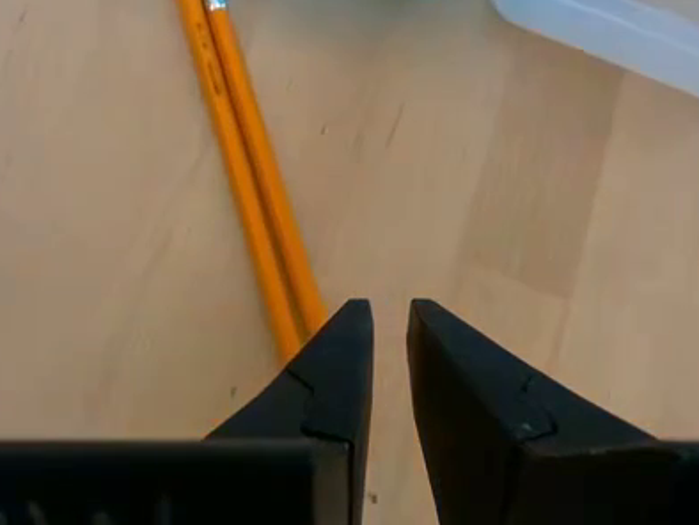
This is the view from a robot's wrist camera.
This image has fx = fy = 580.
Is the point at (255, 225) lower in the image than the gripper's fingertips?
Nope.

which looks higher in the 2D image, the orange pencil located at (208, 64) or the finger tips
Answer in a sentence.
The orange pencil located at (208, 64) is higher in the 2D image.

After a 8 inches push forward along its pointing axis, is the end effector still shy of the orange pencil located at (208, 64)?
nope

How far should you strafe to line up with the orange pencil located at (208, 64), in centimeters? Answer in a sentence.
The sideways correction needed to align the end effector with the orange pencil located at (208, 64) is 5.3 centimeters left.

